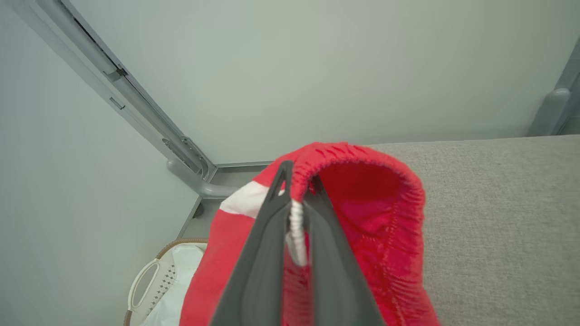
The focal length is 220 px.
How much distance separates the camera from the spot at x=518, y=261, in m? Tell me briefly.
The spot at x=518, y=261 sits about 0.154 metres away.
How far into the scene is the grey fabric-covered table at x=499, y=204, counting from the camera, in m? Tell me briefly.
Somewhere near 0.185 metres.
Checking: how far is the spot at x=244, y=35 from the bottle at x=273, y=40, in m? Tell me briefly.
I can't see the bottle here.
